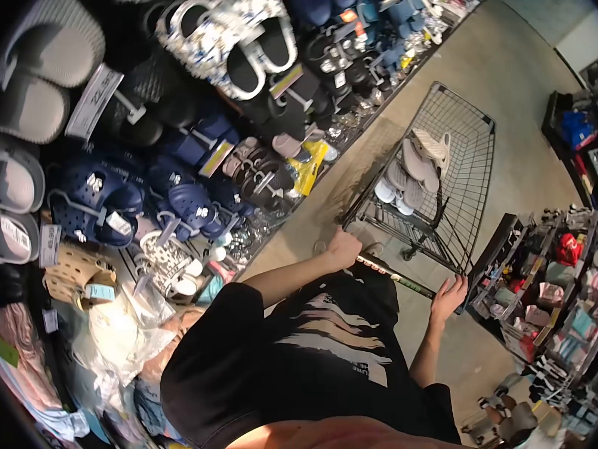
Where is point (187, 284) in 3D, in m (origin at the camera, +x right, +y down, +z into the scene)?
(-0.436, 0.233, 0.799)

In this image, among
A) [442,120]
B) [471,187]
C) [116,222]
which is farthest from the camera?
[442,120]

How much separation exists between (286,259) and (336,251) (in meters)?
1.03

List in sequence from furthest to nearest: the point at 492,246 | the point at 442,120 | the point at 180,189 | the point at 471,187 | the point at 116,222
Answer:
the point at 492,246, the point at 442,120, the point at 471,187, the point at 180,189, the point at 116,222

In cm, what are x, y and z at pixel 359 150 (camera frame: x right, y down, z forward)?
(40.9, -50.5, 148.2)

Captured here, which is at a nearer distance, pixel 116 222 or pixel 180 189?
pixel 116 222

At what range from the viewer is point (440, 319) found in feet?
1.69

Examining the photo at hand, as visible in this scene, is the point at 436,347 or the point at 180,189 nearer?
the point at 436,347

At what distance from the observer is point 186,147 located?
0.67 m

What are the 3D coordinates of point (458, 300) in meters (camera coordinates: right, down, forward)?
(0.473, 0.234, 0.540)

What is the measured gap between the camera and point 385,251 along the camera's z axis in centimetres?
145.8

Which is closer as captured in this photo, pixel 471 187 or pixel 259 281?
pixel 259 281

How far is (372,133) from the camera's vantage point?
1.49 meters

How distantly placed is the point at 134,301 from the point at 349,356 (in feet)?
2.20

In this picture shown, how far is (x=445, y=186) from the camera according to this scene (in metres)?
1.04

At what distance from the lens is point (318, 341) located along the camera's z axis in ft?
0.95

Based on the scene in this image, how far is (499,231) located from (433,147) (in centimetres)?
125.9

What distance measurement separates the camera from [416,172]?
913mm

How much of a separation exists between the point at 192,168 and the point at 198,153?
0.209ft

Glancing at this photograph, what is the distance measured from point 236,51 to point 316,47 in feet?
1.06

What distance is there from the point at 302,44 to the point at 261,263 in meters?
1.44

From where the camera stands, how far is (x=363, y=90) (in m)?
0.96

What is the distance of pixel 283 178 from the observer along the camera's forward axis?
1053 mm
